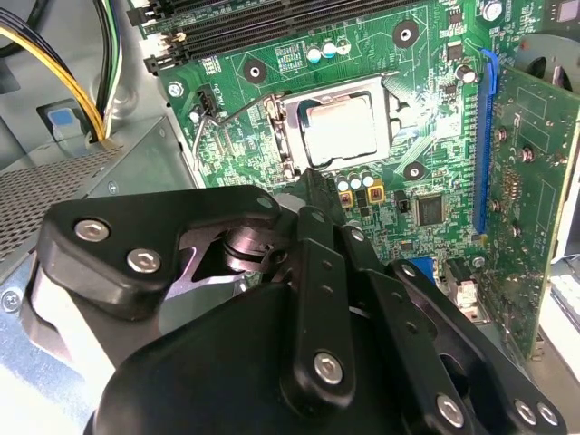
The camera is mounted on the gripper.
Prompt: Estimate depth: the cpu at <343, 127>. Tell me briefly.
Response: Roughly 192 mm.

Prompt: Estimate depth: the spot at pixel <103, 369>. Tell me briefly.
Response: Roughly 64 mm.

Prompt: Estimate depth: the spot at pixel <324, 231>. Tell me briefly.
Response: Roughly 117 mm.

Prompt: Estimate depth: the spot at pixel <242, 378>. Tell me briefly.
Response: Roughly 63 mm.

